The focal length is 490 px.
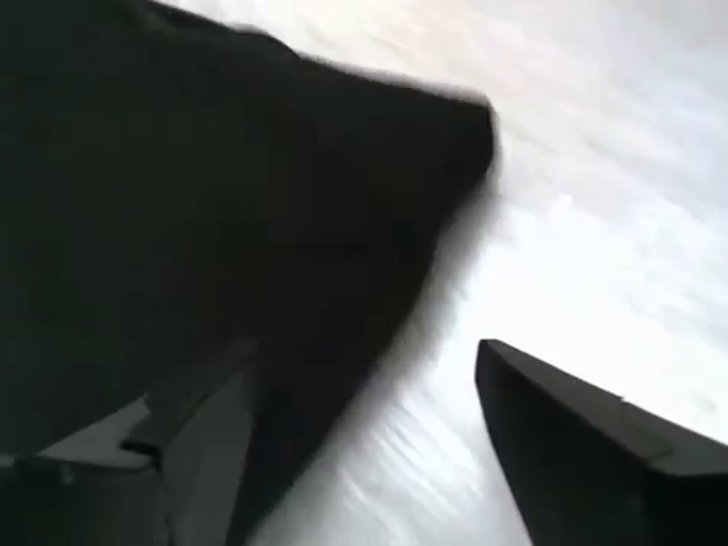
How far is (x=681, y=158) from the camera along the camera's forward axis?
0.466ft

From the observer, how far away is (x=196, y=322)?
161 millimetres

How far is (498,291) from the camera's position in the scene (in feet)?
0.47

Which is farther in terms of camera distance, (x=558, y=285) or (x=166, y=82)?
(x=166, y=82)

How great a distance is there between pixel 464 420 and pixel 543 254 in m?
0.05

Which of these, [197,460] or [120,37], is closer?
[197,460]

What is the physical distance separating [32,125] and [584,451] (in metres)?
0.25

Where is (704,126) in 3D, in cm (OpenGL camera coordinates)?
(9.3, 4.0, -14.3)

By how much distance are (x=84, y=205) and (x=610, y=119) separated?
0.634 ft

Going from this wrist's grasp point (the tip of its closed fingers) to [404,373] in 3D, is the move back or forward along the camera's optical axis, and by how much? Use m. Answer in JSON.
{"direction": "forward", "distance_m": 0.031}

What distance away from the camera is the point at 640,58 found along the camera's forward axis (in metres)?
0.16

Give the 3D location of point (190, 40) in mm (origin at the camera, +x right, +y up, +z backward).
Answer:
(-77, 104, -211)

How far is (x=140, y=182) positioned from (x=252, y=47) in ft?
0.24

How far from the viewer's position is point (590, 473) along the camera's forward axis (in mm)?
71

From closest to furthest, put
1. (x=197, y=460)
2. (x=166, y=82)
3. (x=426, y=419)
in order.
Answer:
1. (x=197, y=460)
2. (x=426, y=419)
3. (x=166, y=82)

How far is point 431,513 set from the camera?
0.417 ft

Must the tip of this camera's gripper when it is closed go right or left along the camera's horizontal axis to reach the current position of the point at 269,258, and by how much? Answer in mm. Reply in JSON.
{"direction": "left", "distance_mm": 32}

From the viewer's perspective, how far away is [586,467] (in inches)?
2.85

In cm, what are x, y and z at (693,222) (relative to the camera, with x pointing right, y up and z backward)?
(8.5, 1.3, -13.4)

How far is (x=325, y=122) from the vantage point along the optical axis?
0.18 meters

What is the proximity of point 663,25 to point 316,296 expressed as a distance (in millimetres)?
136

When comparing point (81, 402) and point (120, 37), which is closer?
point (81, 402)

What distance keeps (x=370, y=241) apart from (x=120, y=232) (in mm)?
100

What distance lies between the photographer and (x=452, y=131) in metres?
0.16

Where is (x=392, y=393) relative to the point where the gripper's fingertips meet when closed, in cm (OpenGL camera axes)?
(0.8, -1.5, -3.0)

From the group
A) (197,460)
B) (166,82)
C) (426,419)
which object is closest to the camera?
(197,460)

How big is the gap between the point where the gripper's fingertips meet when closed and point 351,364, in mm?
35
